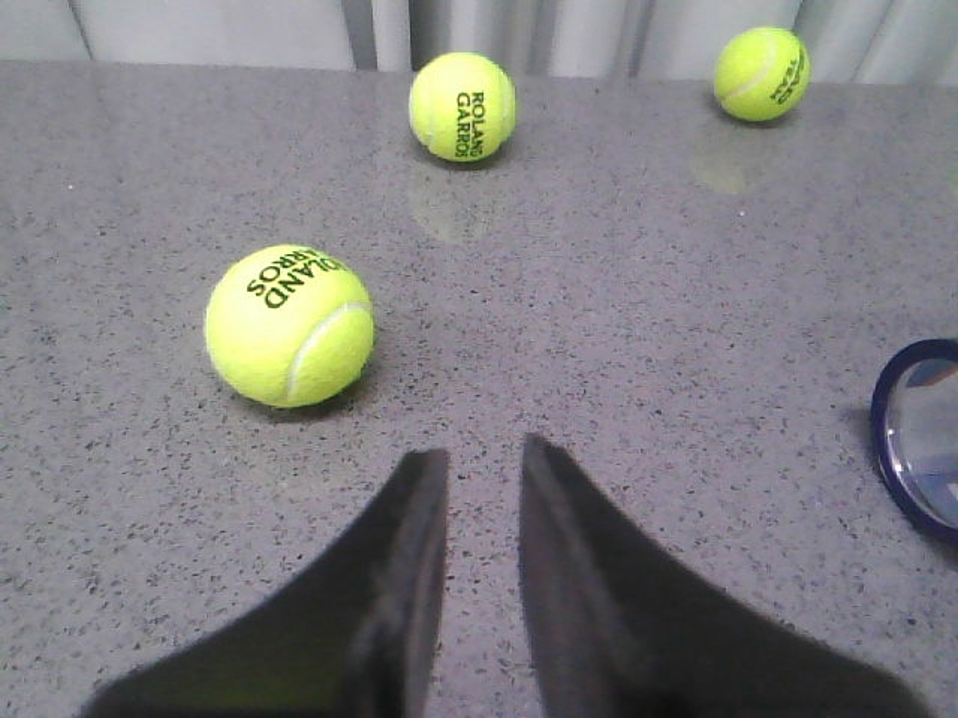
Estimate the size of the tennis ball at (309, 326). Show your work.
True size ≈ 6.6 cm
Edges: (205, 326), (373, 326)
Apparent size = 373 - 205 = 168 px
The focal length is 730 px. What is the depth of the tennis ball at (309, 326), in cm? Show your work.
Depth = focal length · true size / apparent size = 730 · 6.6 / 168 = 28.7 cm
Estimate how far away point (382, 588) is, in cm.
7.5
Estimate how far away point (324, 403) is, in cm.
32.8
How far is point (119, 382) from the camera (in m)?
0.331
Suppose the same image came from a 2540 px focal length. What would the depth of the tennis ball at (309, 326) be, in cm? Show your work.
Depth = focal length · true size / apparent size = 2540 · 6.6 / 168 = 99.8 cm
